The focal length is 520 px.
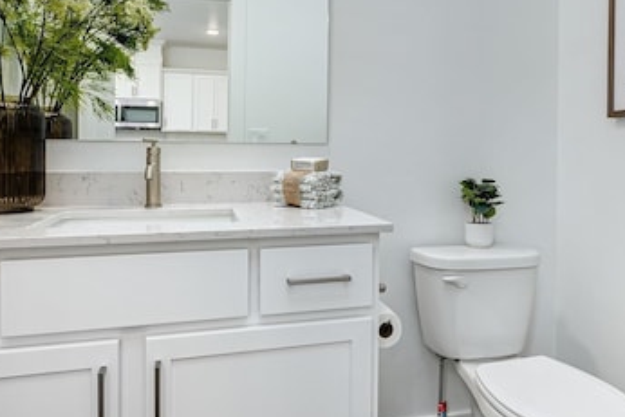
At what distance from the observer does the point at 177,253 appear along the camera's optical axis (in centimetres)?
115

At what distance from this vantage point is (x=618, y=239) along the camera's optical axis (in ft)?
5.60

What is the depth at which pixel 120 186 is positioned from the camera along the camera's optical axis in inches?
65.1

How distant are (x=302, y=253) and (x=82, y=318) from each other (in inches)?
18.4

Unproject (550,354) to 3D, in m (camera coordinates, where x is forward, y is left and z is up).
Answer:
(2.05, -0.93, -0.56)

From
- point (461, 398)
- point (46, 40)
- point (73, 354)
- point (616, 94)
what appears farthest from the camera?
point (461, 398)

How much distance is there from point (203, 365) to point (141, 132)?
80 cm

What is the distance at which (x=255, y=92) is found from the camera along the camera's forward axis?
1.71m

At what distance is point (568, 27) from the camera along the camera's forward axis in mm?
1873

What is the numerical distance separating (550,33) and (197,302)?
1.63m

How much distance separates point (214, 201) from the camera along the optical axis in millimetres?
1705

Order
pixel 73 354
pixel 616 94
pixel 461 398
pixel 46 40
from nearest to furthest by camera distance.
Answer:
pixel 73 354, pixel 46 40, pixel 616 94, pixel 461 398

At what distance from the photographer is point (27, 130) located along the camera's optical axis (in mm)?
1418

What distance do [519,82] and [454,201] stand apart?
1.72 feet

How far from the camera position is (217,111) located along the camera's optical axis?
1.69m

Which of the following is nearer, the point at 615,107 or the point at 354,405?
the point at 354,405

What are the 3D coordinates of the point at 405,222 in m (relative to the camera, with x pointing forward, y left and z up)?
(1.86, -0.33, -0.05)

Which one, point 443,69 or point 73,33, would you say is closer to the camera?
point 73,33

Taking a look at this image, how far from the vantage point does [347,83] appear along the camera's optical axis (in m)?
1.77

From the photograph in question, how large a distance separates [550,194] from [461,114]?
0.49 metres

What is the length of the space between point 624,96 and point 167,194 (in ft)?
4.91

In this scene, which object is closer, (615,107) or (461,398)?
(615,107)

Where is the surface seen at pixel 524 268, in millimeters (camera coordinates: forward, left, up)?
(1703, -701, -191)
